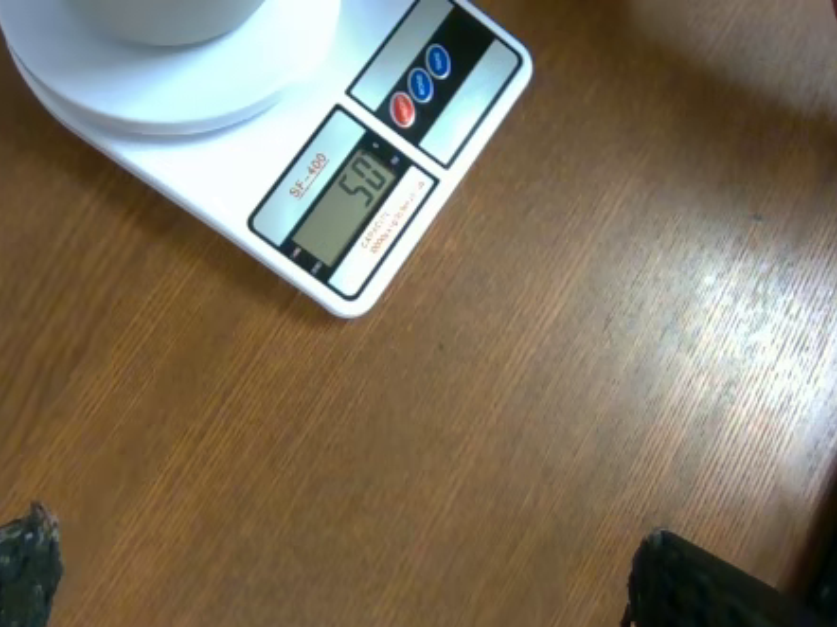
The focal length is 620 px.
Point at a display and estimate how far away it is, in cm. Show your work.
Position in the image: (364, 180)
Endpoints: (310, 252), (379, 161)
Span in pixels = √((379 - 310)² + (252 - 161)²) = 114 px
Physical span ≈ 5.0 cm
Depth = focal length · physical span / span in pixels = 620 · 5.0 / 114 = 27.2 cm
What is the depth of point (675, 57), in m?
0.305
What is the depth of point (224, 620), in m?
0.251
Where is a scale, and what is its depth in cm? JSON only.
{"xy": [305, 125], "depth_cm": 26.2}
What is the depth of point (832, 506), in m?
0.275
